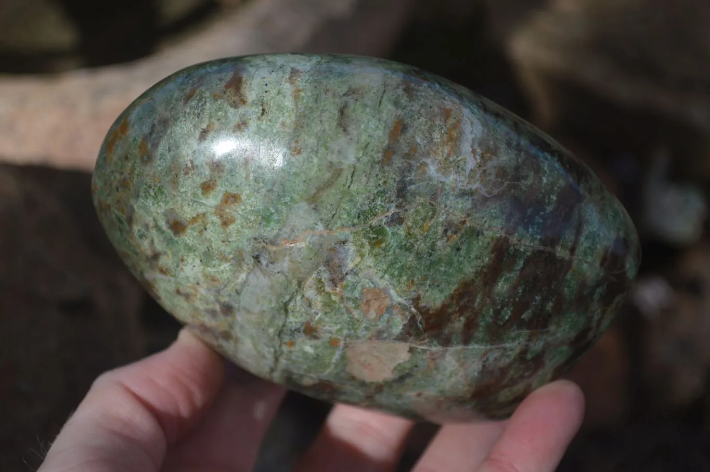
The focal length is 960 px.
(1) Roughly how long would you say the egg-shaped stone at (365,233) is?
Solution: 14.2cm.
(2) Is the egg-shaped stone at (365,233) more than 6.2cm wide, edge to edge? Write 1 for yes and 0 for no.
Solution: 1
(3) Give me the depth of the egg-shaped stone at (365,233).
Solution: 24.7cm.
